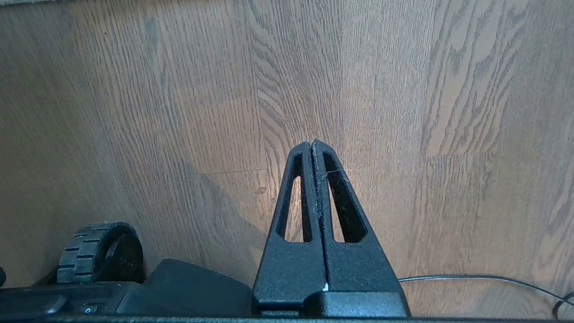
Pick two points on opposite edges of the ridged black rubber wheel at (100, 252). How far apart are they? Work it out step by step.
True size: about 12.4 cm
Endpoints: (62, 253), (142, 251)
Apparent size = sqrt((142 - 62)^2 + (253 - 251)^2) = 80 px
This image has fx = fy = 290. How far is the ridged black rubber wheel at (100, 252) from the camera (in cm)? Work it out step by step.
Distance = focal length * true size / apparent size = 290 * 12.4 / 80 = 45.0 cm
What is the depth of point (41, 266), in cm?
56.8
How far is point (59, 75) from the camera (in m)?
0.42
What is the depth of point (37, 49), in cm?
40.5
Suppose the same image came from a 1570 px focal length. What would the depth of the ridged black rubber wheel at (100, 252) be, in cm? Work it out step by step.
Distance = focal length * true size / apparent size = 1570 * 12.4 / 80 = 243.3 cm
